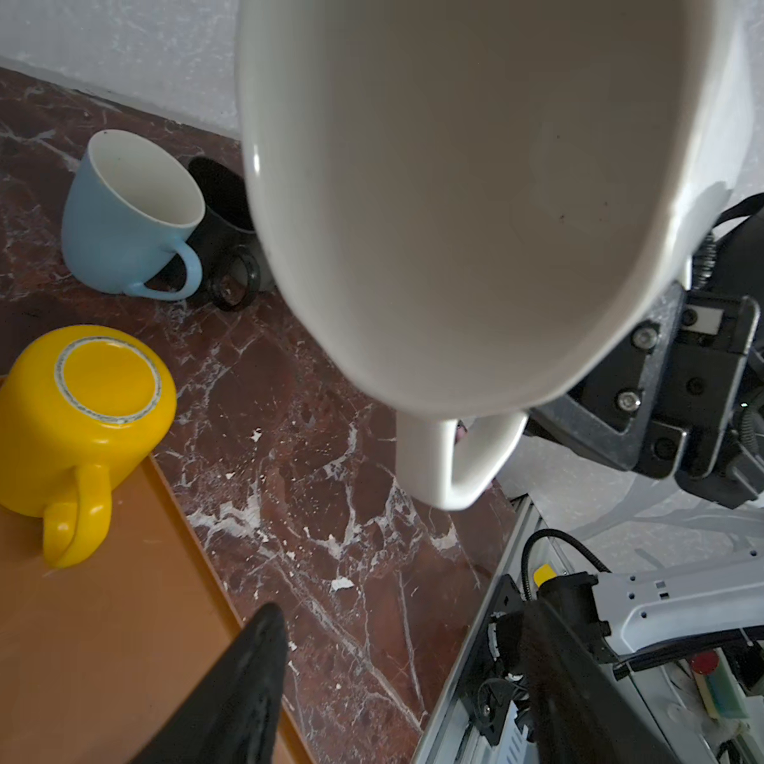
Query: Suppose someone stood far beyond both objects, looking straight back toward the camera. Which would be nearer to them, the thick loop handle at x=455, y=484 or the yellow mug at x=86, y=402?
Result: the yellow mug
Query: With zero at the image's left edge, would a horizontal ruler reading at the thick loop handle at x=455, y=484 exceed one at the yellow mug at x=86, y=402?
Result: yes
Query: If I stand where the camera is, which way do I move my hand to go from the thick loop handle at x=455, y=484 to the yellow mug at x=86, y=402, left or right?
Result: left
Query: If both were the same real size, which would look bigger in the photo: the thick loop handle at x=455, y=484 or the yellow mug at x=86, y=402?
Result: the thick loop handle
